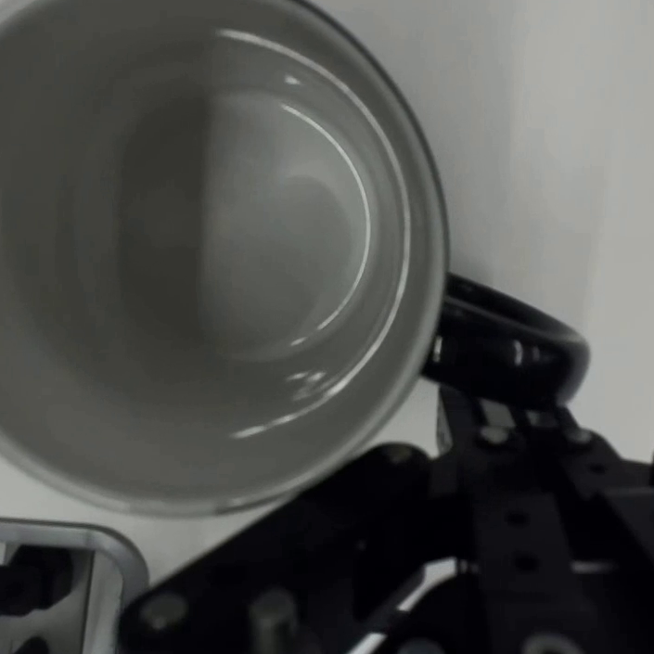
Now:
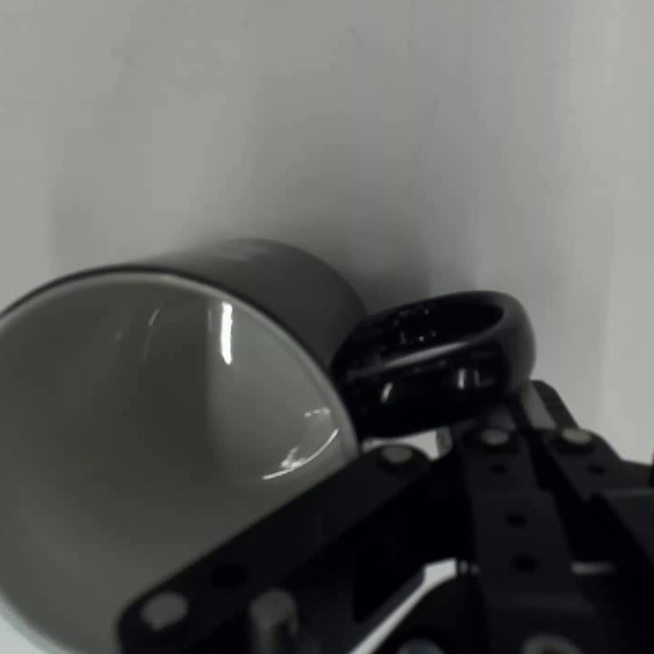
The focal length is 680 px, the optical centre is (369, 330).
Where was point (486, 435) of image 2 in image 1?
on the gripper
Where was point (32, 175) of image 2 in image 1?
out of view
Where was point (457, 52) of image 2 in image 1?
out of view
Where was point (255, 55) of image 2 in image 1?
out of view
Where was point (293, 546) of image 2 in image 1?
on the gripper
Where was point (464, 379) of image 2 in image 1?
moved
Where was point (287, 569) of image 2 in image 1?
on the gripper
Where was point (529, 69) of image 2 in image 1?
out of view
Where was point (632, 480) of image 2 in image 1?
on the gripper
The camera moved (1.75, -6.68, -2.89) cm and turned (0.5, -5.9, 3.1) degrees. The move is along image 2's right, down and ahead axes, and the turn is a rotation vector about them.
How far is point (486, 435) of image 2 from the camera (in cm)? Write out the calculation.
Match in image 1: it moves with the camera, so can't triangulate
Estimated depth ≈ 13.0 cm
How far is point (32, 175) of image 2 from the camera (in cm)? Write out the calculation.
Match in image 1: out of view, so can't triangulate
Estimated depth ≈ 21.5 cm
